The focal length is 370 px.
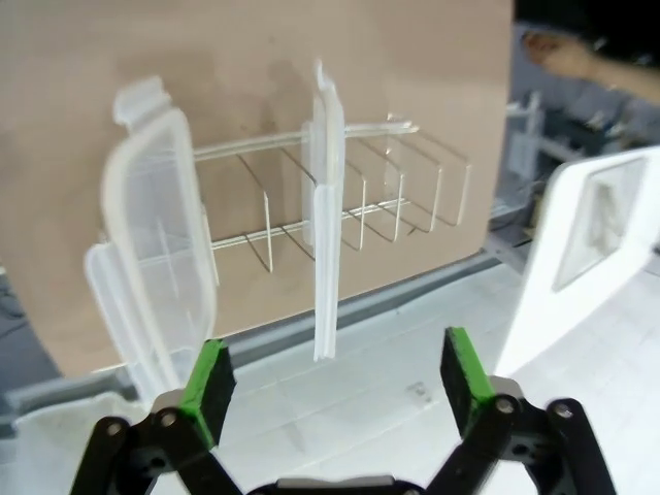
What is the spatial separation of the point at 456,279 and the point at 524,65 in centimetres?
123.0

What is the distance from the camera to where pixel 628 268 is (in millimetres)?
1051

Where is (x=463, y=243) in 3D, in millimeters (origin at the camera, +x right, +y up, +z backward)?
(194, 18, -517)

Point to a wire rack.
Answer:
(392, 196)

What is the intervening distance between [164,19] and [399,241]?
35.6 centimetres

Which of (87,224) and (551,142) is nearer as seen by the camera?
(87,224)

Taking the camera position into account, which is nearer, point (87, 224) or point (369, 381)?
point (87, 224)

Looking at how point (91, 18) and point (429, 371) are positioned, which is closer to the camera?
point (91, 18)

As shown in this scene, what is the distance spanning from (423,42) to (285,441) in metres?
1.380

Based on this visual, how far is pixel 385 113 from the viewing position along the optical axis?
361mm

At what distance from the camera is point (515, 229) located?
2.001 metres

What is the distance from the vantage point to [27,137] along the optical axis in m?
0.224

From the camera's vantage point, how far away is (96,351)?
34.9 cm

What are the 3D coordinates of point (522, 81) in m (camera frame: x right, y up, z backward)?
(0.992, 0.897, -1.603)

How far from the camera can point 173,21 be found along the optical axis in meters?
0.236

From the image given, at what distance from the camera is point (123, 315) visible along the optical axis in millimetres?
166

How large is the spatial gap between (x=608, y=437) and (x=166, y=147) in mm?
1831

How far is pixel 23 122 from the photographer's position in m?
0.216
